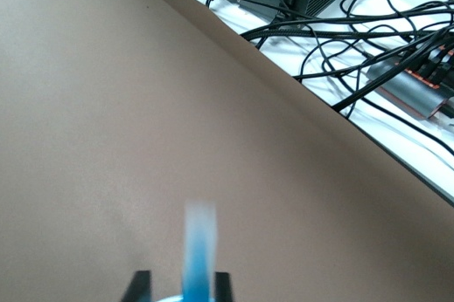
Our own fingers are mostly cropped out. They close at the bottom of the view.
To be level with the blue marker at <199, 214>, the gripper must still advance 16 centimeters.
